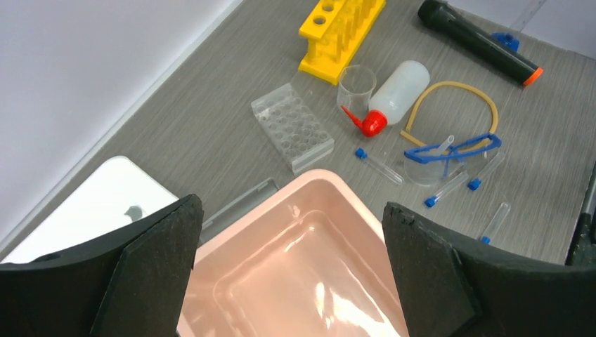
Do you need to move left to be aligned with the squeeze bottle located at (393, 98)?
No
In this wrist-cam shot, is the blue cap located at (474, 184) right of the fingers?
Yes
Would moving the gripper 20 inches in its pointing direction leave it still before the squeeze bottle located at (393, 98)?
No
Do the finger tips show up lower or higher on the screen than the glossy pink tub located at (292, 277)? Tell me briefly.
In the camera image, the finger tips appear higher than the glossy pink tub located at (292, 277).
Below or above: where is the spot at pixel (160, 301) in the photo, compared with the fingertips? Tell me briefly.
The spot at pixel (160, 301) appears below the fingertips in the photo.
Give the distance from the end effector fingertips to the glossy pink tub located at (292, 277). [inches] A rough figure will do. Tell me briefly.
That's about 12 inches.
